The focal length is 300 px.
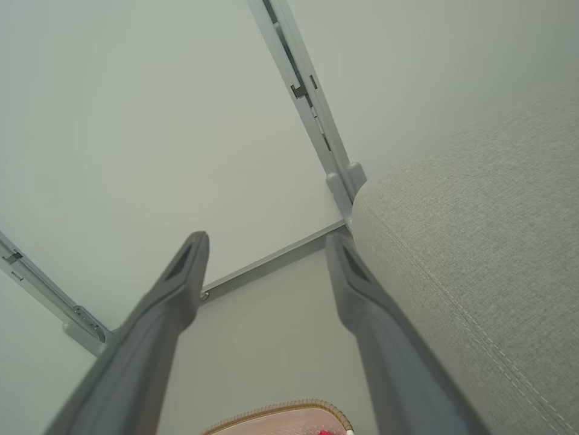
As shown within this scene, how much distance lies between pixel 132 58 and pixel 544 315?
853 mm

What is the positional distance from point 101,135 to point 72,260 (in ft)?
1.417

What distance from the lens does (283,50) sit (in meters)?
0.725

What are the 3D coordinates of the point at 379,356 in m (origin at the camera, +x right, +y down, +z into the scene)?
(0.021, 0.032, 0.071)

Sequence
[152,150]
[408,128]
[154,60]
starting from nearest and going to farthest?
1. [154,60]
2. [152,150]
3. [408,128]

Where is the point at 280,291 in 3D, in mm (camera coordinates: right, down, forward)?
(-30, 232, 925)

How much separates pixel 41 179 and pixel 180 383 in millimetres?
700

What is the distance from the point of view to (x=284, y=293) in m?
0.907

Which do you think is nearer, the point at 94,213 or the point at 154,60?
the point at 154,60

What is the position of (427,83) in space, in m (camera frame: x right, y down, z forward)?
(0.356, -0.347, 0.803)

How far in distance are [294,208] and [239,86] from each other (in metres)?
0.379

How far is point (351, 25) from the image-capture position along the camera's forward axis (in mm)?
719

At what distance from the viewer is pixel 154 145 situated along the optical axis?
2.518 feet

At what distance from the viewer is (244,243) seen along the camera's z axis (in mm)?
940

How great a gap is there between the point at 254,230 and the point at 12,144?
715 mm

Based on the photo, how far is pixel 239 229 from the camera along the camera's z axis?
0.915 metres

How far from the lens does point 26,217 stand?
791mm

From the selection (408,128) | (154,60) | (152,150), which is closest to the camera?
(154,60)

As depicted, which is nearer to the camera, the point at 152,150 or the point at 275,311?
the point at 152,150

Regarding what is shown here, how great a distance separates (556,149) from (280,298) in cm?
71.4

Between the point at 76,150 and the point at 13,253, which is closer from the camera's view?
the point at 76,150

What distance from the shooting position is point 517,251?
27.9cm

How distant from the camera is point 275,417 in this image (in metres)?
0.468
